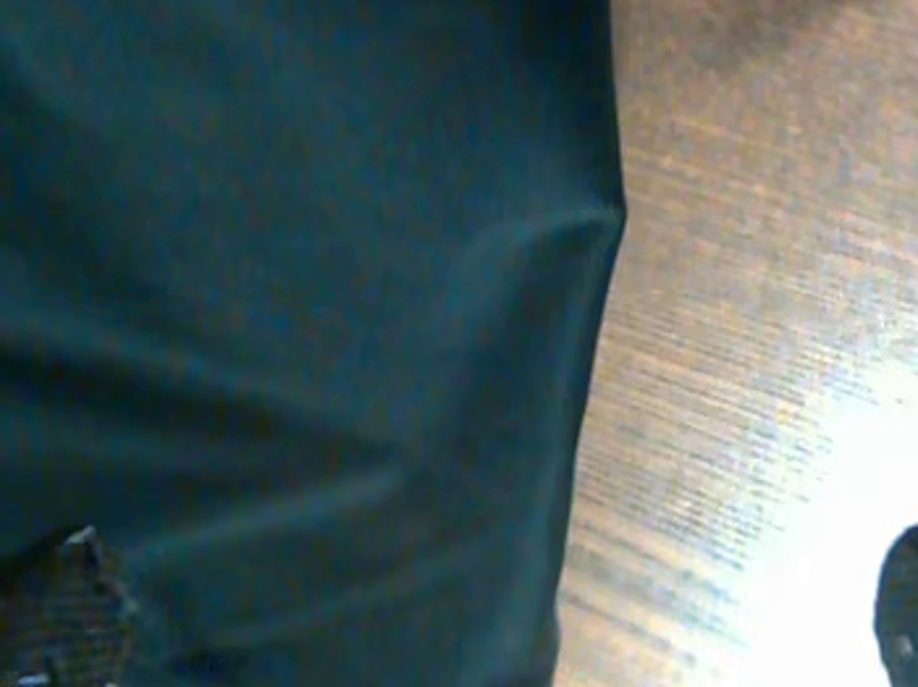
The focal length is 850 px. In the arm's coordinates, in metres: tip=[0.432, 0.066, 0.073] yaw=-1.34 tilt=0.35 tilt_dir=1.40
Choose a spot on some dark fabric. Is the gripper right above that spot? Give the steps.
Dark fabric: at (145, 156)
Where the gripper would land: (631, 323)
Offset right in the image ≈ -0.107 m
Offset up in the image ≈ 0.029 m
Image right, in the arm's axes = (cos(yaw), sin(yaw)) = (cos(-1.34), sin(-1.34)) = (0.229, -0.973)
Image up, in the arm's axes = (-sin(yaw), cos(yaw)) = (0.973, 0.229)
Move = offset right × image right + offset up × image up = -0.107 × (0.229, -0.973) + 0.029 × (0.973, 0.229) = (0.004, 0.111) m
Goal = tip + move = (0.432, 0.066) + (0.004, 0.111) = (0.436, 0.177) m
Length of the move = √(0.004² + 0.111²) = 0.111 m
Lined up (within 0.02 m)? 0.111 ≥ 0.02, so no
